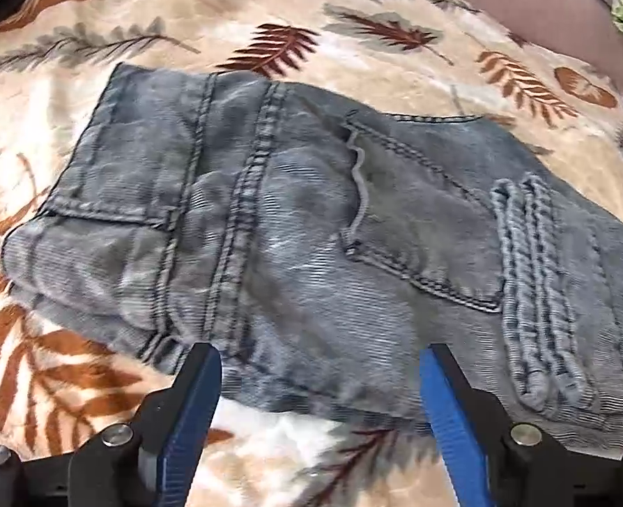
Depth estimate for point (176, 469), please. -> 3.0 inches
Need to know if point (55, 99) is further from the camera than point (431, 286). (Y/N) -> Y
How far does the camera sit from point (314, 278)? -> 6.7 inches
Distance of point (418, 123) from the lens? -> 11.8 inches
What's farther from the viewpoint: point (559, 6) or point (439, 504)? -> point (559, 6)
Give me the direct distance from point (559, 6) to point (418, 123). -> 20.7 inches
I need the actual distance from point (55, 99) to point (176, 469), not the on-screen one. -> 10.4 inches
